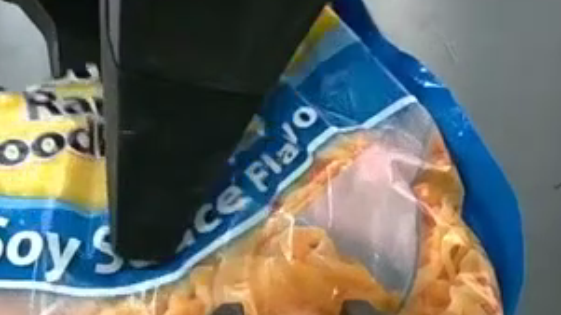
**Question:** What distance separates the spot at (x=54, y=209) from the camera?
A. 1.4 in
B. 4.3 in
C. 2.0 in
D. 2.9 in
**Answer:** B.

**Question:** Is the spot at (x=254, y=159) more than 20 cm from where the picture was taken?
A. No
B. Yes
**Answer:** A.

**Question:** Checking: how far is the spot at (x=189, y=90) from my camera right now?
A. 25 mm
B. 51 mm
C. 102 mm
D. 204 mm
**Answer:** C.

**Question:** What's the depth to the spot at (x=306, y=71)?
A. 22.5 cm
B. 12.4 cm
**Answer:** B.

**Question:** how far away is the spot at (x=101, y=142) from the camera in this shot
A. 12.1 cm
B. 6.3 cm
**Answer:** A.

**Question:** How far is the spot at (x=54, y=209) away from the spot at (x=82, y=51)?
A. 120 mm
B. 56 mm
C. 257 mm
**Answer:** B.

